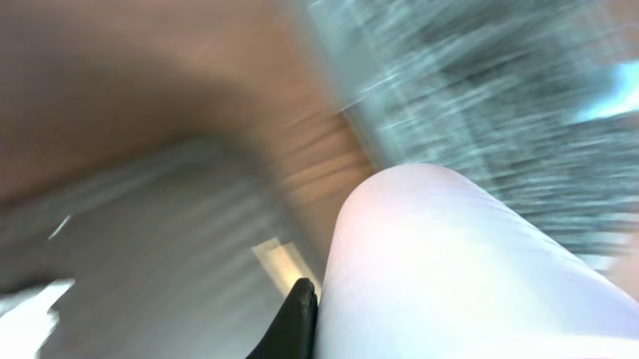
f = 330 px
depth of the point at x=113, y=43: 26.0 centimetres
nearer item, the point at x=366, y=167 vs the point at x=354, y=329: the point at x=354, y=329
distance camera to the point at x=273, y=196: 28.8 centimetres
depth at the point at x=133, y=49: 26.6 centimetres
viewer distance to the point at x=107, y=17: 26.2 centimetres
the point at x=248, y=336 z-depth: 25.2 centimetres
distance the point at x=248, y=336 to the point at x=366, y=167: 19.4 centimetres
